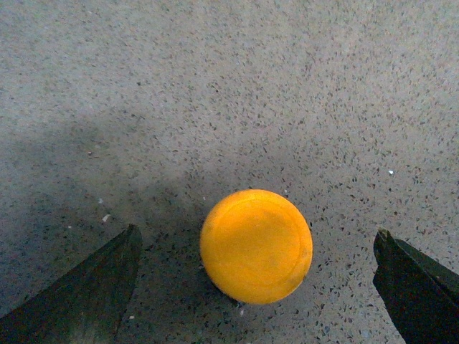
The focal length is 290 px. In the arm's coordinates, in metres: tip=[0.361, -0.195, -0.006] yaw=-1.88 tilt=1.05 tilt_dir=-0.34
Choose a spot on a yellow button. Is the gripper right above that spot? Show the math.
Yellow button: pixel (256, 246)
Spot straight below the gripper: (254, 236)
Gap right in the picture ≈ -0.001 m
Gap up in the picture ≈ -0.007 m
Picture right, in the arm's axes = (cos(yaw), sin(yaw)) = (cos(-1.88), sin(-1.88)) = (-0.304, -0.953)
Picture up, in the arm's axes = (-sin(yaw), cos(yaw)) = (0.953, -0.304)
Move = gap right · picture right + gap up · picture up = -0.001 · (-0.304, -0.953) + (-0.007) · (0.953, -0.304) = (-0.006, 0.003) m
Target = tip + move = (0.361, -0.195) + (-0.006, 0.003) = (0.355, -0.192) m
Distance to move = √((-0.006)² + 0.003²) = 0.007 m
Lined up (within 0.02 m)? 0.007 < 0.02, so yes
